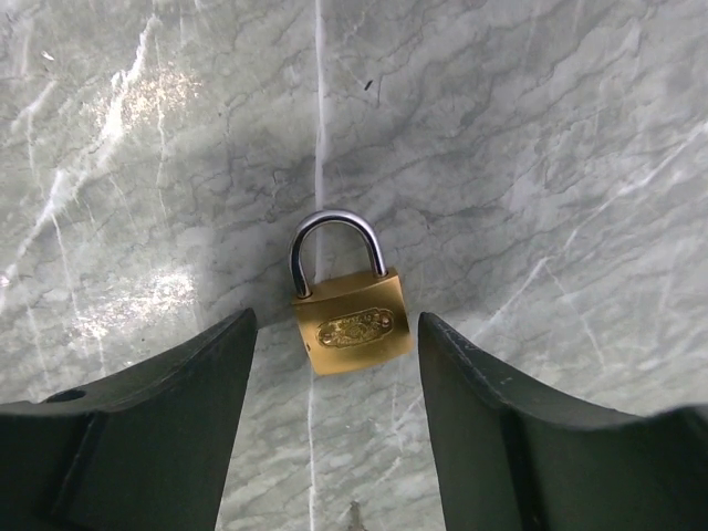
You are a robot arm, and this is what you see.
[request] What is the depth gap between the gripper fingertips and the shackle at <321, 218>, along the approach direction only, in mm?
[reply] 20 millimeters
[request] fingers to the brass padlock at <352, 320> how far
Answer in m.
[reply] 0.007 meters
